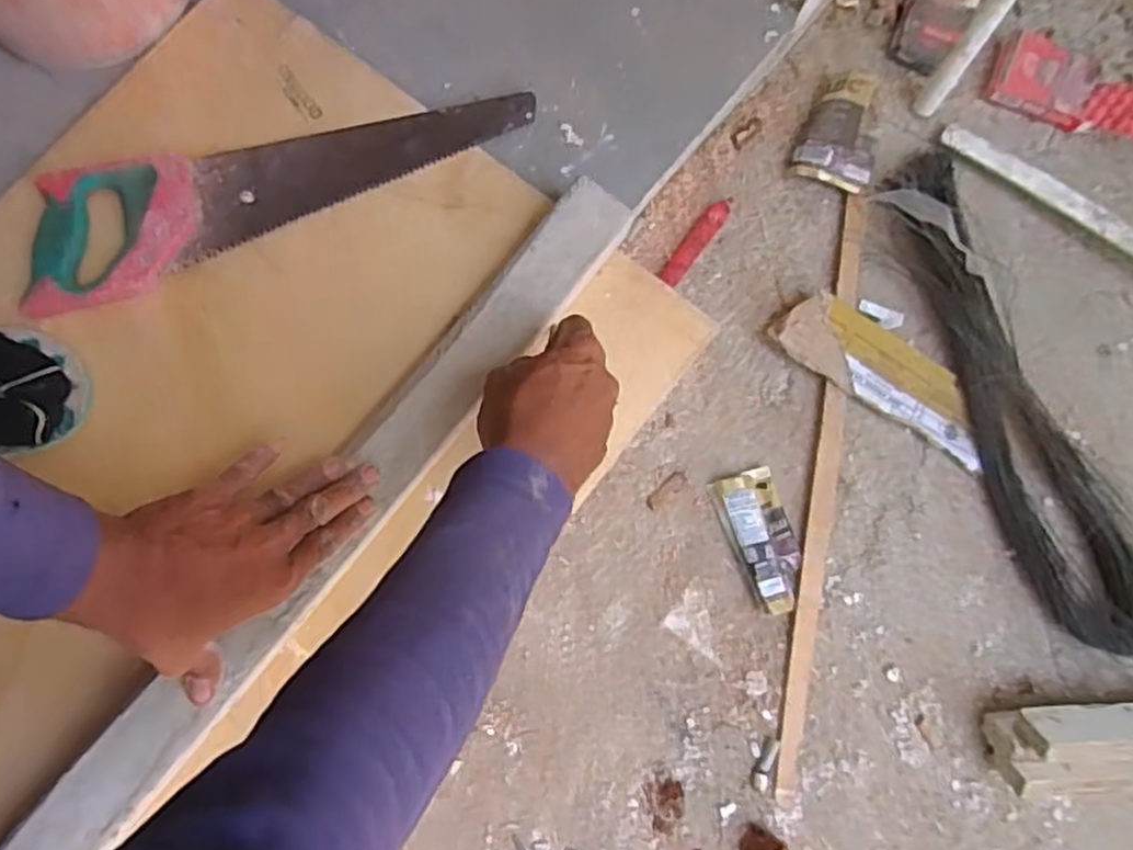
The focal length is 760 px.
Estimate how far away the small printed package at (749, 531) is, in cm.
63.7
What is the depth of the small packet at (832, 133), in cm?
70.5
